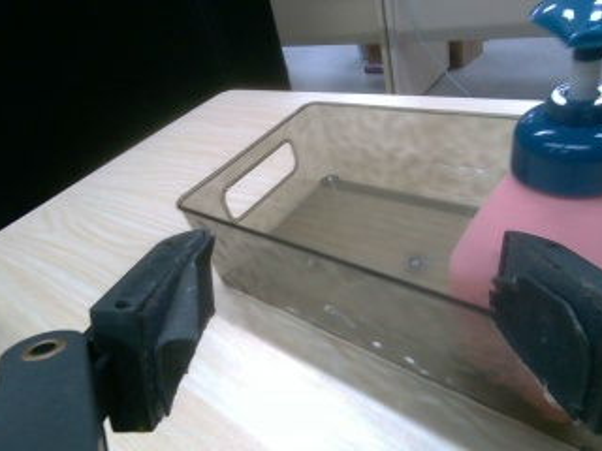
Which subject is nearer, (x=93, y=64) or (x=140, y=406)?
(x=140, y=406)

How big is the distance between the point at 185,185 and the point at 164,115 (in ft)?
3.311

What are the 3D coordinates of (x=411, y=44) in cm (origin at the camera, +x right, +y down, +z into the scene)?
(46.9, -77.4, 172.0)

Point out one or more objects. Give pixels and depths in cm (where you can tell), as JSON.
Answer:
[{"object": "clear brownish bin", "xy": [294, 248]}, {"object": "pink pump bottle", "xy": [567, 230], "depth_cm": 13.2}]

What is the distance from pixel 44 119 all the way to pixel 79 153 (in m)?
0.124

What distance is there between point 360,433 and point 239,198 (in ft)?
0.850

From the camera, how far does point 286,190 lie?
352mm

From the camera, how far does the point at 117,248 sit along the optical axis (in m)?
0.396

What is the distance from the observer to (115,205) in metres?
0.466

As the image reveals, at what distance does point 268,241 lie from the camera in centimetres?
22.1

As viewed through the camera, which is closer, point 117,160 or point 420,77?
point 117,160

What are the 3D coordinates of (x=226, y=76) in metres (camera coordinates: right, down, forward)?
(-0.279, -0.564, 1.548)

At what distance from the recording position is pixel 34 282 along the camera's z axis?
38.9cm

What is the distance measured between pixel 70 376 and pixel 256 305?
0.775 feet

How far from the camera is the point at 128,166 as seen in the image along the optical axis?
543 mm

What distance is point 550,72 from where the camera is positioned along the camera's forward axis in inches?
68.86

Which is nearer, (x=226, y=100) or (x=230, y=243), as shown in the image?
(x=230, y=243)

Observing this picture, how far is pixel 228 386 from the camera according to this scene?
0.811ft
